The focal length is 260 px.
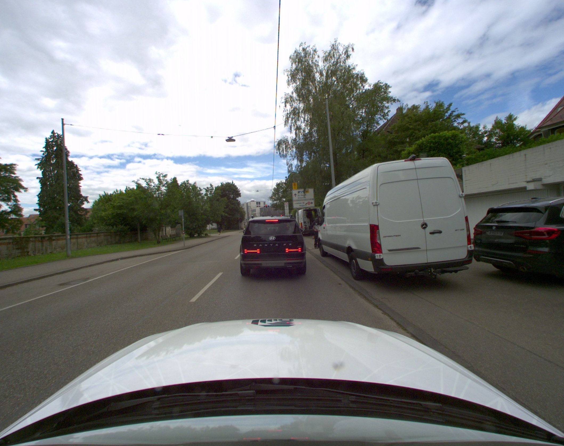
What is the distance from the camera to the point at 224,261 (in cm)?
1004

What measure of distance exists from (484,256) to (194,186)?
1236 inches

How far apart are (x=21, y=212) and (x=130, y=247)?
39.3 metres

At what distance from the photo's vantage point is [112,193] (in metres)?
30.5

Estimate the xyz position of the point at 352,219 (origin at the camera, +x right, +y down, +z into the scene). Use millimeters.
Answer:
(1685, -81, 6358)

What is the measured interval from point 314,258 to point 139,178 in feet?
59.9

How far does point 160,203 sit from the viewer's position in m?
22.7

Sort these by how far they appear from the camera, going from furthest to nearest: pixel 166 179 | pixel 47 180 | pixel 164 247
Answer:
pixel 47 180, pixel 166 179, pixel 164 247

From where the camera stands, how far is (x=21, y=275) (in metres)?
9.56

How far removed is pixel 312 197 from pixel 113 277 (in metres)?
18.2

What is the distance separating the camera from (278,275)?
681 cm

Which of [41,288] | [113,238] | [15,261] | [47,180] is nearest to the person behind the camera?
[41,288]

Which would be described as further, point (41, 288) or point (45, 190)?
point (45, 190)

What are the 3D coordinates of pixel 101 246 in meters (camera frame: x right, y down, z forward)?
(-16.86, 2.15, 23.30)

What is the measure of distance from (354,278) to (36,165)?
5880 cm

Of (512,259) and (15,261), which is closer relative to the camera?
(512,259)

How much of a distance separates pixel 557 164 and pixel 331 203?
23.9ft

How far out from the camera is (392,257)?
519cm

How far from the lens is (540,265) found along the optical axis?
4894 millimetres

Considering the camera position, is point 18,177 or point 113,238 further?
point 18,177

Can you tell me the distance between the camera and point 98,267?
11.4 metres

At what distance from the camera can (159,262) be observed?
38.6 feet

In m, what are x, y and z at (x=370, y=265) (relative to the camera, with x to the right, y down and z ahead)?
(1.82, 0.87, 5.47)
